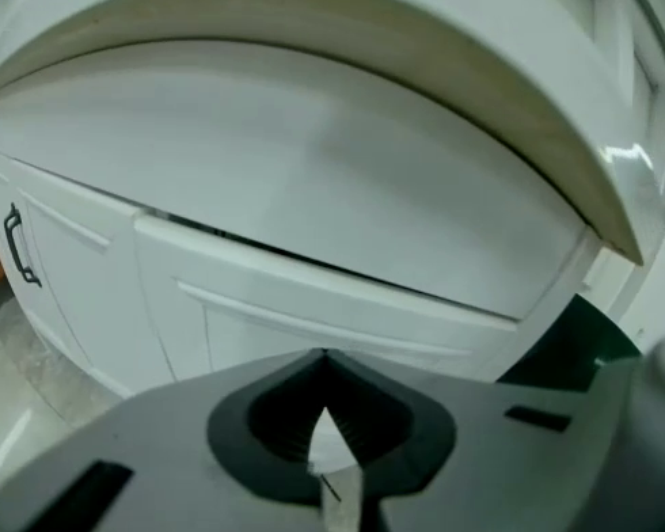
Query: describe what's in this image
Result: A close wrist-camera view of white cabinets under an overhanging edge, with a grey and black gripper in the foreground and a bit of shiny floor at the lower left.
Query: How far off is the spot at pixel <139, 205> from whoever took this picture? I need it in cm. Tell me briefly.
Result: Roughly 9.0 centimetres.
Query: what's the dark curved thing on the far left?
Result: It's a handle on a white cabinet door.
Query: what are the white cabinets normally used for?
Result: Storing household items
